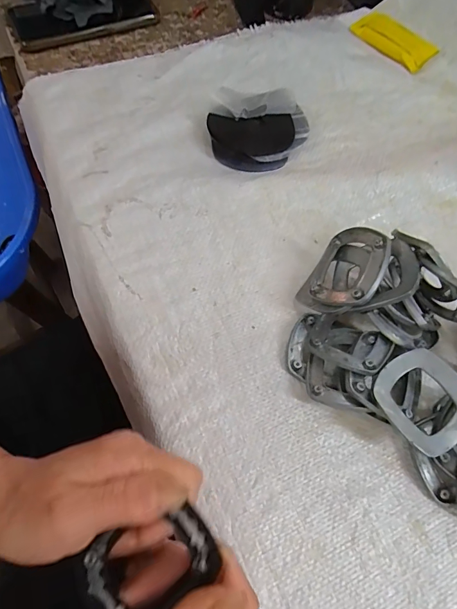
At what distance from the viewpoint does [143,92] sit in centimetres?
41.7

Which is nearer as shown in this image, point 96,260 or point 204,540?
point 204,540

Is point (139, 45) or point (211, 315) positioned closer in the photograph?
point (211, 315)

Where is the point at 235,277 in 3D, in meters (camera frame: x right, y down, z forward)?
(0.006, -0.023, 0.323)

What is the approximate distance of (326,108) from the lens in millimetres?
416

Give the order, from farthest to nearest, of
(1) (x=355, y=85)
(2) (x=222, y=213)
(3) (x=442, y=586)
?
(1) (x=355, y=85), (2) (x=222, y=213), (3) (x=442, y=586)

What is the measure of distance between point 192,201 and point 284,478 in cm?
24.3

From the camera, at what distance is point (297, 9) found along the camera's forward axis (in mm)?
491

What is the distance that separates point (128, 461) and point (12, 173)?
647 mm

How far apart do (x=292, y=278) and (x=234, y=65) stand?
280mm

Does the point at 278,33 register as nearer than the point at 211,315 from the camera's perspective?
No

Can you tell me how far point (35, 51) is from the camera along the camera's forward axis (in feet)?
1.418

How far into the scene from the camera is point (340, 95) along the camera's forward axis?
425mm

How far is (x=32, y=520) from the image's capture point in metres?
0.170

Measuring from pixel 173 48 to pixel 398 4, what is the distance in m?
0.289

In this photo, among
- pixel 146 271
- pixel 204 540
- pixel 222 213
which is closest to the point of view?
pixel 204 540

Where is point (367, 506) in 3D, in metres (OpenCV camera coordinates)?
(0.091, 0.133, 0.253)

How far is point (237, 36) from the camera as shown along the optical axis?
0.462 m

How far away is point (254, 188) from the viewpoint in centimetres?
36.2

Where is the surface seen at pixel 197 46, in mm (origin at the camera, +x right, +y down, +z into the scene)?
(-37, -302, 452)

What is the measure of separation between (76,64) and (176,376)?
1.245 feet

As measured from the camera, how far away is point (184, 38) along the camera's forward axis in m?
0.473
